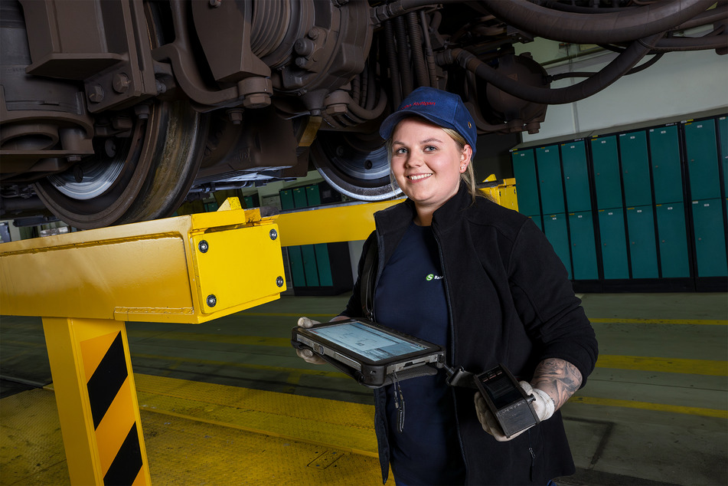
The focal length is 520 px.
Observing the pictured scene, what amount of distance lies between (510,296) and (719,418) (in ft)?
9.54

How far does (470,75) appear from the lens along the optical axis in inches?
127

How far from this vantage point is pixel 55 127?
196 cm

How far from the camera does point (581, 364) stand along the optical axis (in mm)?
1042

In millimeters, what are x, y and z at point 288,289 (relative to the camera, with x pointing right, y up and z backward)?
(-1528, -943, -10555)

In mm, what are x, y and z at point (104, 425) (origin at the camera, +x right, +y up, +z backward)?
(-955, -672, -1906)

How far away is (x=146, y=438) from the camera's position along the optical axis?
3.37m

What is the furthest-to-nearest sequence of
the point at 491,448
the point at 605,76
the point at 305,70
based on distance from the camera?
the point at 605,76 → the point at 305,70 → the point at 491,448

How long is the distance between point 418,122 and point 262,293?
30.0 inches

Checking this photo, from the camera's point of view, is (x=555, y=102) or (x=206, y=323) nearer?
(x=555, y=102)

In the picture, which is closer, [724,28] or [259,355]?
[724,28]

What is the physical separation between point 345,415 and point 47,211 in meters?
2.66

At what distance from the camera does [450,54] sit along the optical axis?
115 inches

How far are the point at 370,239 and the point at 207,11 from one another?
41.2 inches

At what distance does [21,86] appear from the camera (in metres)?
1.82

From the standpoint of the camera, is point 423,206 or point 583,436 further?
point 583,436

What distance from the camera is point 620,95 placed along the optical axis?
7223 mm

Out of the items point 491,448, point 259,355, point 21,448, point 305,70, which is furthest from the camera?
point 259,355

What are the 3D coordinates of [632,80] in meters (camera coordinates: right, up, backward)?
(3.70, 2.23, -7.14)

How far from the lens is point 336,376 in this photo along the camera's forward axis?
15.2ft

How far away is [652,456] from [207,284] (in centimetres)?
263

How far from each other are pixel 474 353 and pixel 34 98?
68.7 inches

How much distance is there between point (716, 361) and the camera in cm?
416
